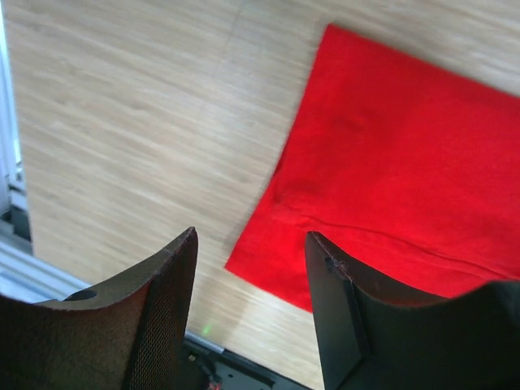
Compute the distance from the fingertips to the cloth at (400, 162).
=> approx. 4.8in
